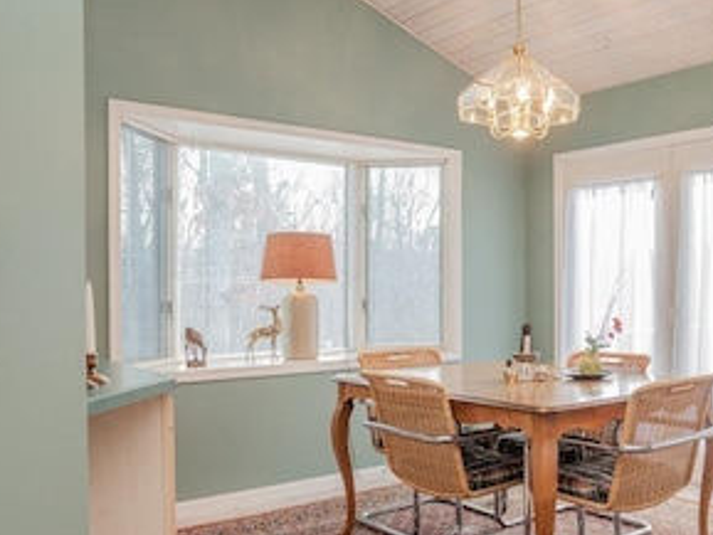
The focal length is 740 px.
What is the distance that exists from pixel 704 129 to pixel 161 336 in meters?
3.15

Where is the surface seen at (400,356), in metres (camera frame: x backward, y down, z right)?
(-3.69, 0.44, 0.24)

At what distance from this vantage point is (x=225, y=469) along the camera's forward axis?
3952 millimetres

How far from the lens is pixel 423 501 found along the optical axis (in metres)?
3.99

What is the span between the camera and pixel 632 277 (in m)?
4.33

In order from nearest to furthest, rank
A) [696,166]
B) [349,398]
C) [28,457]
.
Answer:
1. [28,457]
2. [349,398]
3. [696,166]

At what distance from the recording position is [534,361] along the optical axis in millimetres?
3069

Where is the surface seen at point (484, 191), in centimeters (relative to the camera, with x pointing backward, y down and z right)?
(-484, -50, 86)

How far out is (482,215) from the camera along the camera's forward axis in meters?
4.81

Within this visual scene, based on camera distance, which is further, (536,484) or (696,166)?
(696,166)

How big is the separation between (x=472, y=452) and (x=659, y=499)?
80cm

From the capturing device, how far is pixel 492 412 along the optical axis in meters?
2.54

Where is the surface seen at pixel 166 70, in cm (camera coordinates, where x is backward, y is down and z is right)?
(-388, -94, -87)

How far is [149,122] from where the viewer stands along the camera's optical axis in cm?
392

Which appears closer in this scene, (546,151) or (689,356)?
(689,356)

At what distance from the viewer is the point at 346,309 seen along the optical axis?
473 centimetres

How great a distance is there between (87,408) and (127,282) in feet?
7.06

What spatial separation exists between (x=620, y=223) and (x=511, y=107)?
1.98m

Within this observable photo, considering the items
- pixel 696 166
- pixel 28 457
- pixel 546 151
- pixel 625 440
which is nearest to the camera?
pixel 28 457

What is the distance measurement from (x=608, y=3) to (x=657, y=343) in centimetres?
196

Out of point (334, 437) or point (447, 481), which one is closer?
point (447, 481)

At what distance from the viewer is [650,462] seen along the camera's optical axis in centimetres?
238

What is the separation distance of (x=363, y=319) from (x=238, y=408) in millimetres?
1056
